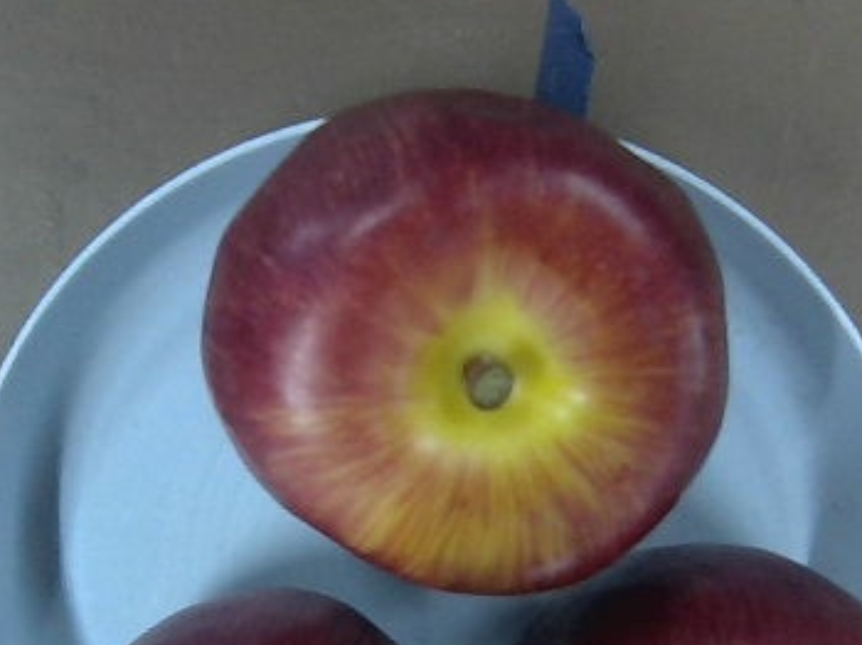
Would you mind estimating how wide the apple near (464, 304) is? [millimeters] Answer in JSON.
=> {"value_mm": 74}
